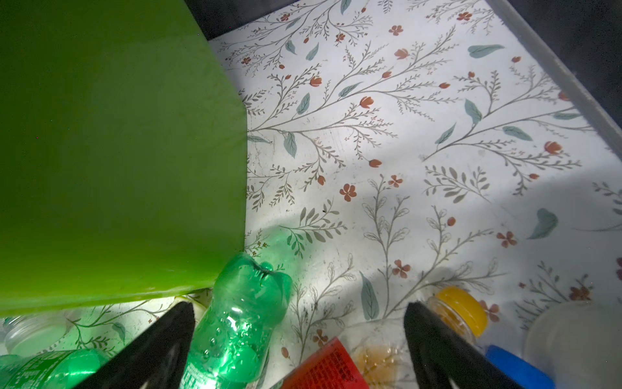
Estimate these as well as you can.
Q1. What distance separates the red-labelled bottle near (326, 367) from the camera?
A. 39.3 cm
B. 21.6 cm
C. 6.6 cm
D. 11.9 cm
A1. D

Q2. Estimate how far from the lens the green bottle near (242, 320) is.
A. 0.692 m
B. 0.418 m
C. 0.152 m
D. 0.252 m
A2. C

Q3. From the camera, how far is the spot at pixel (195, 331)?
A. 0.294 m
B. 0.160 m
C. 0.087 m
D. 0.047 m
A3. B

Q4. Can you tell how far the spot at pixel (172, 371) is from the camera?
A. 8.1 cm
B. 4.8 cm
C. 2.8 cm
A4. A

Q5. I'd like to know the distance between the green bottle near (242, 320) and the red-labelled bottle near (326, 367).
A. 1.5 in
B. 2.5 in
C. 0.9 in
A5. B

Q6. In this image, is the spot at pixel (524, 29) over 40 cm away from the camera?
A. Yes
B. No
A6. B

